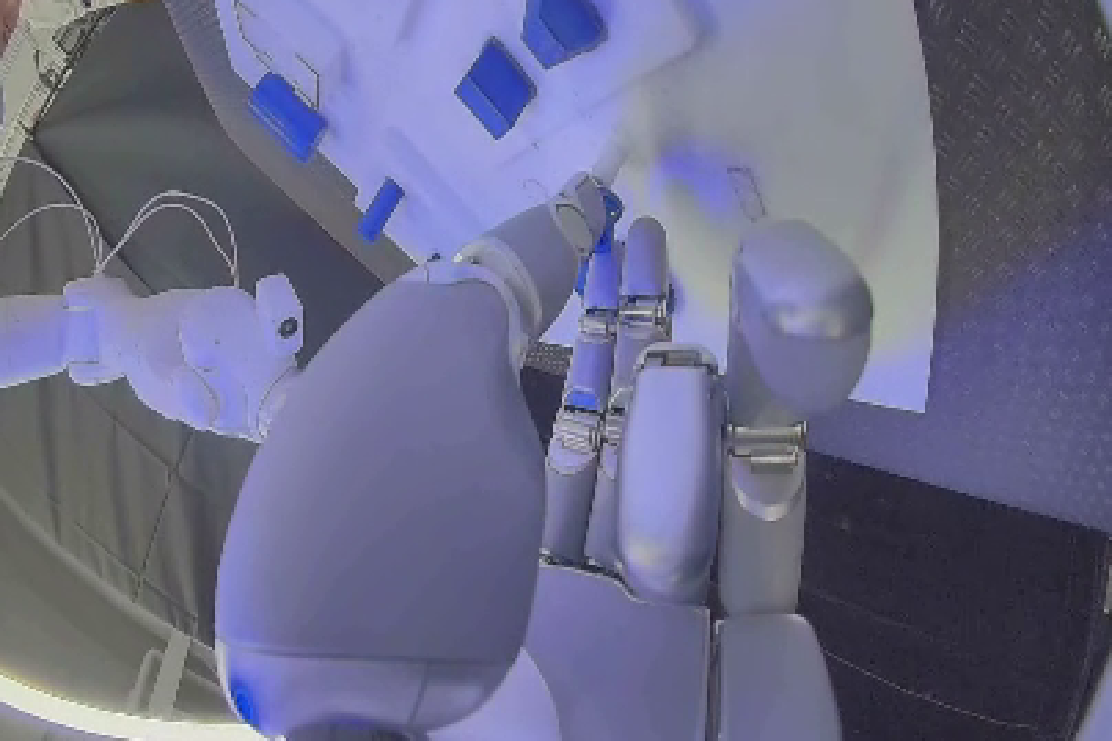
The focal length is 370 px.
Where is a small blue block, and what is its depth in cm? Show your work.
Position in the image: (494, 89)
Edges: (473, 111), (520, 64)
Size in the image = √((520 - 473)² + (111 - 64)²) = 66 px
Actual size ≈ 2.1 cm
Depth = focal length · actual size / size in the image = 370 · 2.1 / 66 = 11.8 cm
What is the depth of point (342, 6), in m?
0.136
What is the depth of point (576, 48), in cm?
8.7
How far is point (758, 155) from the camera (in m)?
0.097
